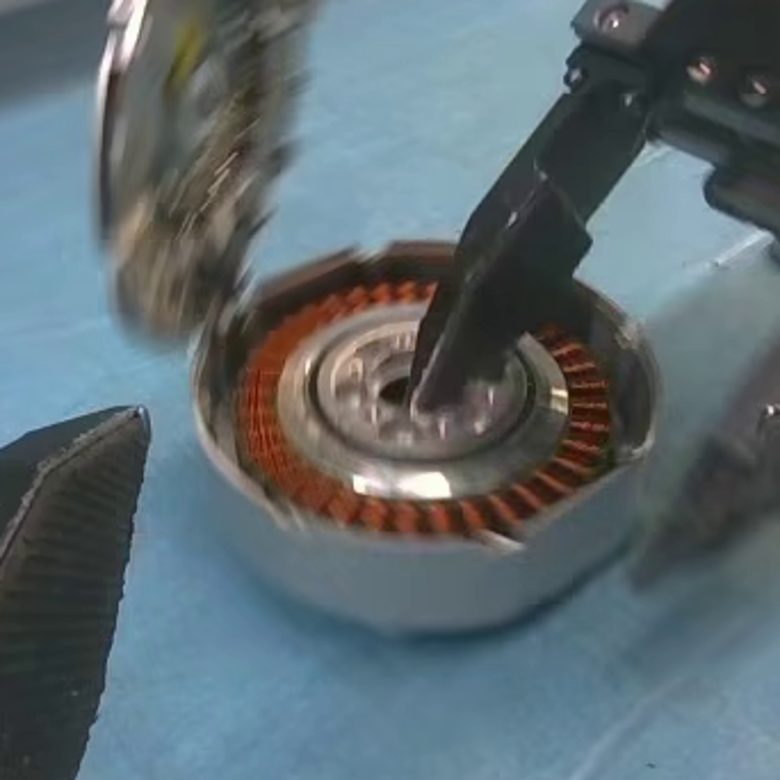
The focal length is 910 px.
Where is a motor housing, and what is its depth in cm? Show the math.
Position in the image: (397, 589)
Edge pixels: (191, 367), (634, 504)
Size in pixels = √((634 - 191)² + (504 - 367)²) = 464 px
Actual size ≈ 8.9 cm
Distance from the camera = focal length × actual size / size in pixels = 910 × 8.9 / 464 = 17.5 cm
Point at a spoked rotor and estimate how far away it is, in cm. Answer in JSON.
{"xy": [195, 74], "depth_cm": 14.3}
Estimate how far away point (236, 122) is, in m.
0.164
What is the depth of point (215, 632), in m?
0.178
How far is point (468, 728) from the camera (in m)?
0.156
